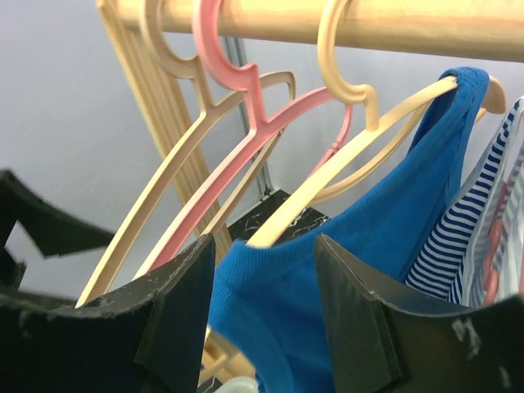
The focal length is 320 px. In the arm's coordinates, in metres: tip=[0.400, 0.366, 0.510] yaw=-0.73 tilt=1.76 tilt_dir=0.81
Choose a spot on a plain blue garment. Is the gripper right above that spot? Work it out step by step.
Plain blue garment: at (266, 310)
Spot straight below the gripper: (291, 366)
Gap right in the picture ≈ -0.009 m
Gap up in the picture ≈ 0.007 m
Picture right, in the arm's axes = (cos(yaw), sin(yaw)) = (cos(-0.73), sin(-0.73)) = (0.745, -0.667)
Picture up, in the arm's axes = (-sin(yaw), cos(yaw)) = (0.667, 0.745)
Move = gap right × picture right + gap up × picture up = -0.009 × (0.745, -0.667) + 0.007 × (0.667, 0.745) = (-0.002, 0.011) m
New position = tip + move = (0.400, 0.366) + (-0.002, 0.011) = (0.398, 0.377) m
Distance to move = √((-0.002)² + 0.011²) = 0.011 m
Lined up (within 0.02 m)? 0.011 < 0.02, so yes
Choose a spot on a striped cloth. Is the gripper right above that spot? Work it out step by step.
Striped cloth: at (435, 273)
Spot straight below the gripper: (291, 366)
Gap right in the picture ≈ 0.138 m
Gap up in the picture ≈ 0.083 m
Picture right, in the arm's axes = (cos(yaw), sin(yaw)) = (cos(-0.73), sin(-0.73)) = (0.745, -0.667)
Picture up, in the arm's axes = (-sin(yaw), cos(yaw)) = (0.667, 0.745)
Move = gap right × picture right + gap up × picture up = 0.138 × (0.745, -0.667) + 0.083 × (0.667, 0.745) = (0.158, -0.030) m
New position = tip + move = (0.400, 0.366) + (0.158, -0.030) = (0.558, 0.336) m
Distance to move = √(0.158² + (-0.030)²) = 0.161 m
Lined up (within 0.02 m)? 0.161 ≥ 0.02, so no
